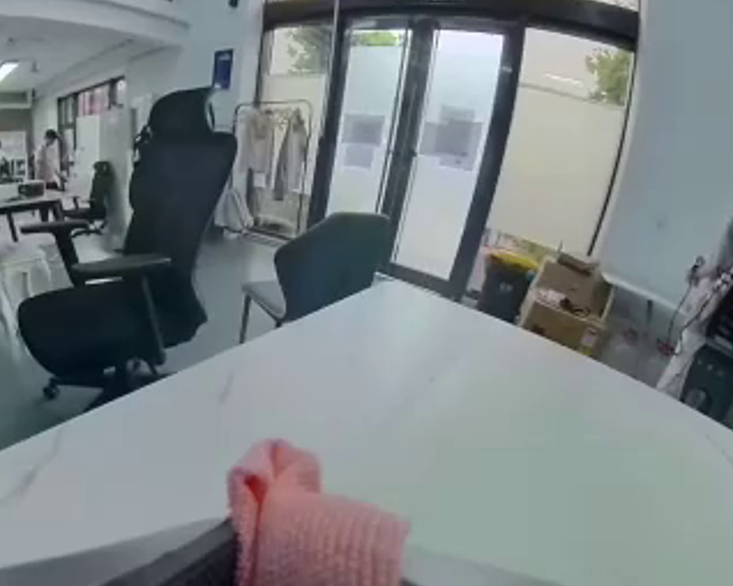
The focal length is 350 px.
Measured from the camera, the table located at (436, 404) is 0.33 m away.
Looking through the camera, pixel (372, 56) is about 3.25 m away.
Comparing pixel (321, 181) with pixel (169, 181), the nearer to the camera is pixel (169, 181).
